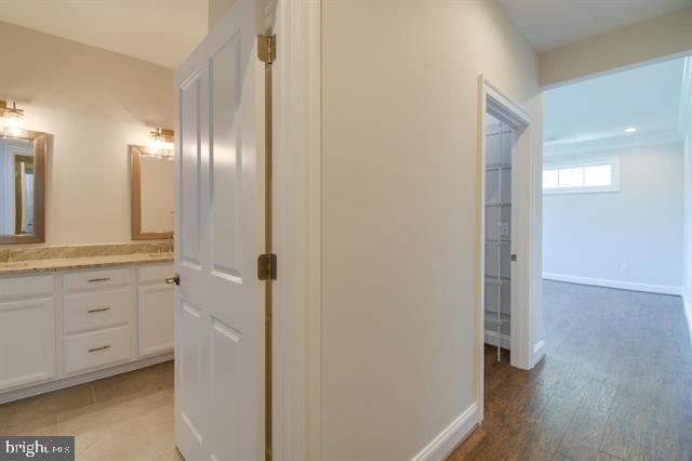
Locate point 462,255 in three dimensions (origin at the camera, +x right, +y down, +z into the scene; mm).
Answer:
(636, 139, 1730)

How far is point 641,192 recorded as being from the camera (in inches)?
210

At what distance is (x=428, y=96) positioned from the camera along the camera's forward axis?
4.81ft

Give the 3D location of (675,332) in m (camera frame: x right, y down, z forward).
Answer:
(3.56, 1.11, 3.42)

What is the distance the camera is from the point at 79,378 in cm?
238

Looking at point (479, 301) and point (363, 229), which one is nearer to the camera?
point (363, 229)

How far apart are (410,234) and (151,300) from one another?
2.35 metres

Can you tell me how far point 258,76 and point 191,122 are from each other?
653 mm

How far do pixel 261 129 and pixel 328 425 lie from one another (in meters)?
1.02

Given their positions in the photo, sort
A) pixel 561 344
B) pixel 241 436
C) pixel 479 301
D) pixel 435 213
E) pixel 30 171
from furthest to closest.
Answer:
pixel 561 344 → pixel 30 171 → pixel 479 301 → pixel 435 213 → pixel 241 436

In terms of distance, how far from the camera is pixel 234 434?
1.20 meters

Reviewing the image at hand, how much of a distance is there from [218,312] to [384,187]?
2.75 ft

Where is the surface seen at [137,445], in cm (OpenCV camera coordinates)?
(-113, 117, 172)

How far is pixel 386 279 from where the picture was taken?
50.1 inches

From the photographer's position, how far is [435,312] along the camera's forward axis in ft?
5.06

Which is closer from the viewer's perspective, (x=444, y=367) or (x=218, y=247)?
(x=218, y=247)

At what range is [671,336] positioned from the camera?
3.32m

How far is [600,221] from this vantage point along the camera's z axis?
19.0 ft

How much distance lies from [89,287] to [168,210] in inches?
38.6

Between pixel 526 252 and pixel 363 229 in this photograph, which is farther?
pixel 526 252

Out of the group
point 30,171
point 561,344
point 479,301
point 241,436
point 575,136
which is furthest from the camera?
point 575,136

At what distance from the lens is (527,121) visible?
2.41 metres

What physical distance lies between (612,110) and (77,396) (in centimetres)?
620
